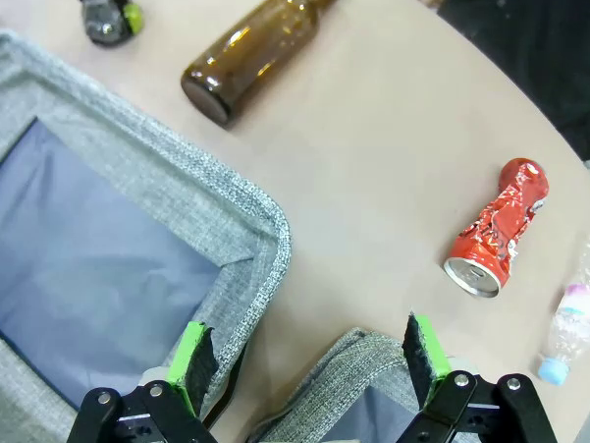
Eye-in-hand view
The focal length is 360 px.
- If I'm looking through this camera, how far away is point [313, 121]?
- Looks like 0.283 m.
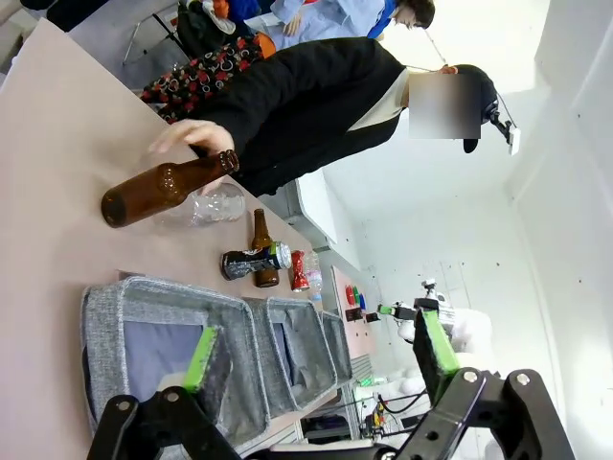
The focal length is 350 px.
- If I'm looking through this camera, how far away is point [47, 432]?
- Looks like 0.224 m.
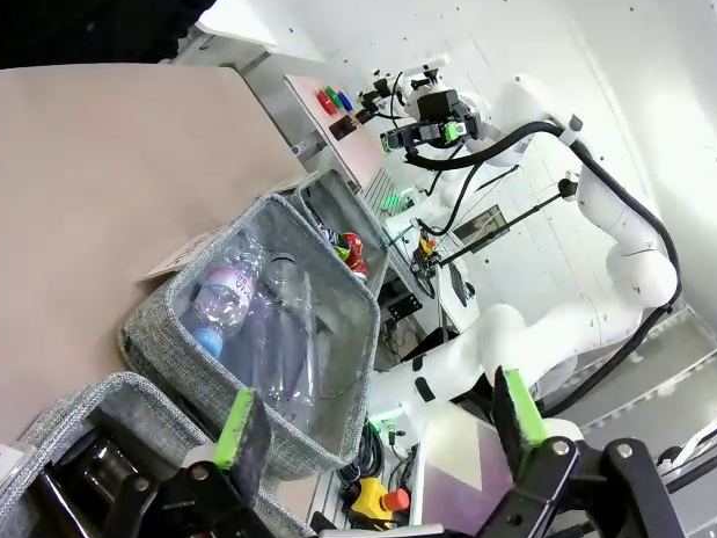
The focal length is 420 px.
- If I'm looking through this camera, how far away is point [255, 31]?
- Looks like 1.192 m.
